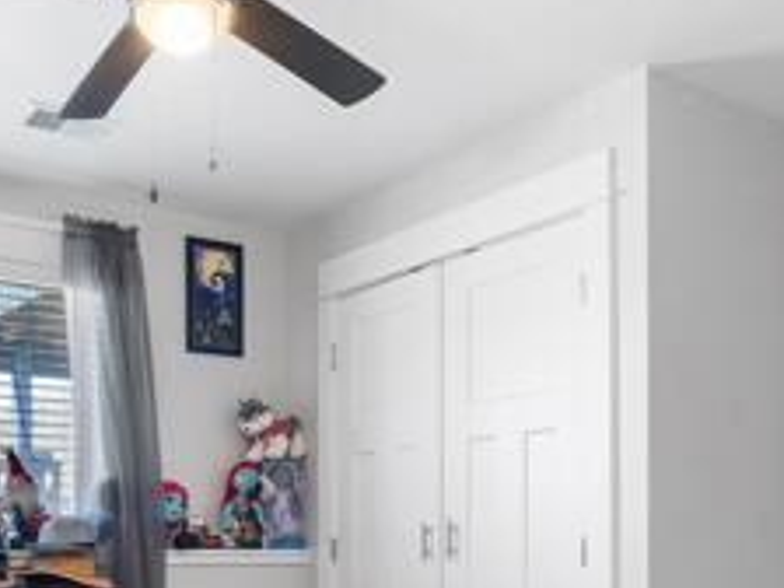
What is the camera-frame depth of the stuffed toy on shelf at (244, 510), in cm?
439.1
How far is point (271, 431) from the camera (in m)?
4.410
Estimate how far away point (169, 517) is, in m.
4.211
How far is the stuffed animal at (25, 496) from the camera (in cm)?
380.3
